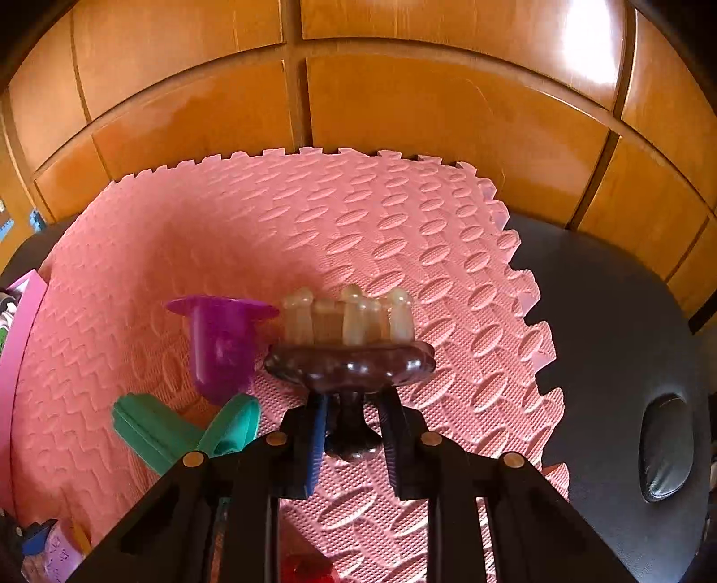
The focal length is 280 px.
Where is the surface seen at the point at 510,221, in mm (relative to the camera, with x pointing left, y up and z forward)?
(-159, 93, 235)

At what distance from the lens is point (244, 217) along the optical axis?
8.05 inches

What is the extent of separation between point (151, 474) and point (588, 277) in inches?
14.93

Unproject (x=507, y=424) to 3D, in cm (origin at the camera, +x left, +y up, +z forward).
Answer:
(-7.9, -5.6, 11.7)

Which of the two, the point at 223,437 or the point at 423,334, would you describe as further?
the point at 423,334

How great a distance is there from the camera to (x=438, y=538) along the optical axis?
1.66 inches

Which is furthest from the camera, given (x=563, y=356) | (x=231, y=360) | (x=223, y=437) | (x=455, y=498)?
(x=563, y=356)

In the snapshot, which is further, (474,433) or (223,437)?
(474,433)

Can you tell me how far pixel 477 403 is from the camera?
12.4 centimetres

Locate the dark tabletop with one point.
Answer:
[605,323]

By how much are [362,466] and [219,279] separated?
0.14m

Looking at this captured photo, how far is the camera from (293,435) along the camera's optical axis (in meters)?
0.08

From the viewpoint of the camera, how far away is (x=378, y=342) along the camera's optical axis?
0.09 metres

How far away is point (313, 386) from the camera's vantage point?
87 mm

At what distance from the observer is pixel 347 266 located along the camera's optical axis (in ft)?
0.57

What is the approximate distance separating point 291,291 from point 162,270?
112mm

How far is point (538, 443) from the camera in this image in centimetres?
10.9

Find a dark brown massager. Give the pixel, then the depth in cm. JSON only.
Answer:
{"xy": [349, 363], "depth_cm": 8.2}

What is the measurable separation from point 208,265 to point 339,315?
133 mm
